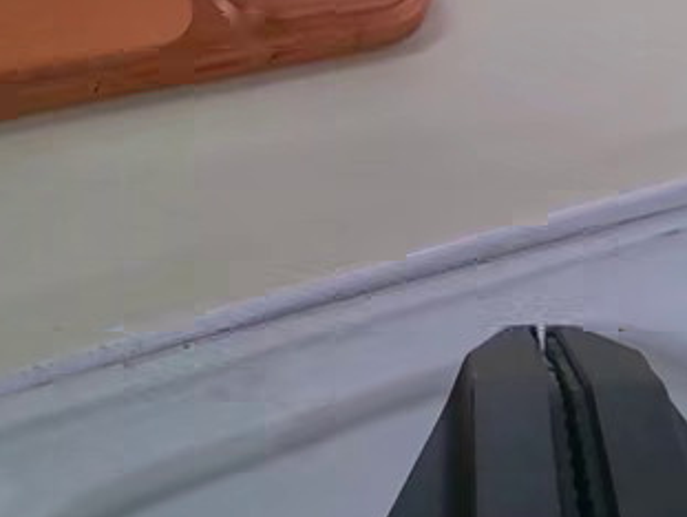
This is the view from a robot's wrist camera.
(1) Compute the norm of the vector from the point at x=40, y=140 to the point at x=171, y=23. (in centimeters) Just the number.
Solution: 3.3
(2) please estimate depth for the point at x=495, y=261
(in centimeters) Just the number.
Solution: 15.3
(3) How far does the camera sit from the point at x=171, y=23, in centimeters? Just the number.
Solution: 17.4
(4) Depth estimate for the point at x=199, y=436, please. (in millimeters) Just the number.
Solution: 130
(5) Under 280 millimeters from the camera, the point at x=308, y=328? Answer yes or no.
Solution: yes
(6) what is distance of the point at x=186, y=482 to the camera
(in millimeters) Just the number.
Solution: 126
